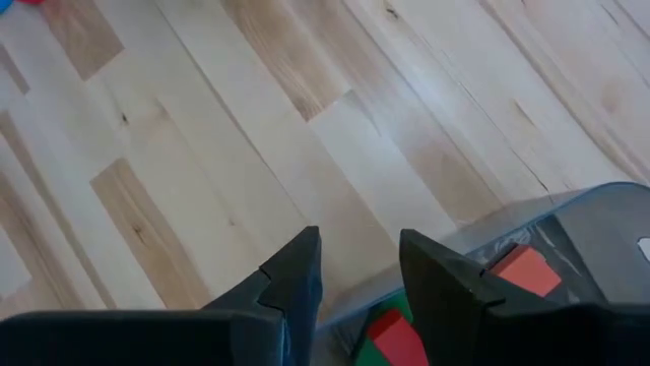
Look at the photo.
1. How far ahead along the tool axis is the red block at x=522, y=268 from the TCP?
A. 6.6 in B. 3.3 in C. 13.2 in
B
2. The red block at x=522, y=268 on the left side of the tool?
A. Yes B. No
B
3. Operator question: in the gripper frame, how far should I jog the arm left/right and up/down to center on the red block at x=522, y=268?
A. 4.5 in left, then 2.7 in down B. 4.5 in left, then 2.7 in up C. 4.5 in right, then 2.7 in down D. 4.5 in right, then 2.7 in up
C
